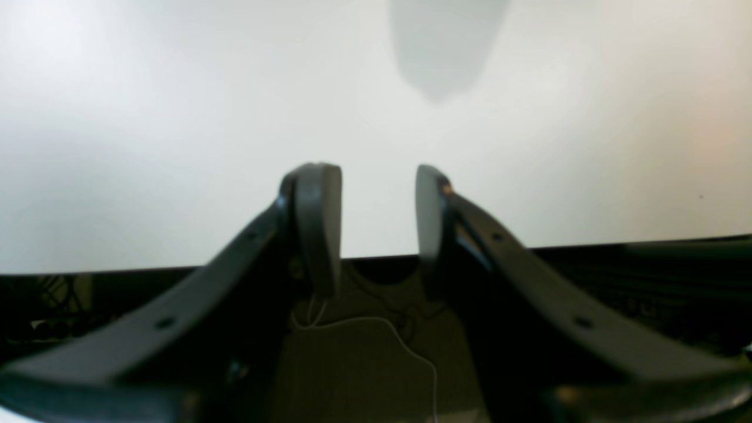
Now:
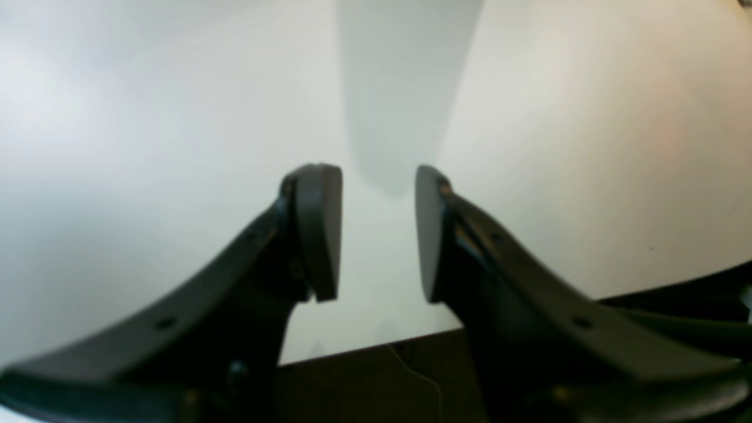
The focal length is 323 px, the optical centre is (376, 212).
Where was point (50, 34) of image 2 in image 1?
out of view
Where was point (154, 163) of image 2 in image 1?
[179, 25]
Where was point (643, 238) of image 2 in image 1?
[693, 185]
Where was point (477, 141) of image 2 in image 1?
[526, 55]
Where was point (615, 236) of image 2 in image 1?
[665, 178]
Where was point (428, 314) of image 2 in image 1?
hidden
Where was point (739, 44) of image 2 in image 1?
out of view
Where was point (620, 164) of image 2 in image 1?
[675, 104]
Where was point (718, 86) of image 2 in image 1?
out of view
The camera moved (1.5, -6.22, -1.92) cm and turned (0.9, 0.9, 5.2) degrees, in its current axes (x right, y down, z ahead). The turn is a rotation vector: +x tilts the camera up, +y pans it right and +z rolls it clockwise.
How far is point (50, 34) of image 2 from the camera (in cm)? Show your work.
Match in image 1: out of view, so can't triangulate
Depth by eye ≈ 19.6 cm
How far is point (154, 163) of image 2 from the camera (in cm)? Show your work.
Match in image 1: (179, 25)
Lens distortion: small
With the camera's turn undone = (179, 25) rotated by (-0.9, -0.9, -5.2) degrees = (158, 49)
Parallax in y = 49 − 163 = -114 px
Pixels from centre = 49 − 212 = -163 px
Depth = (focal length × move down − pixels from centre × move ahead) / parallax = (323 × (-6.22) − (-163) × (-1.92)) / (-114) = (-2009.06 − 312.96) / (-114) = -2322.02 / (-114) = 20.4 cm
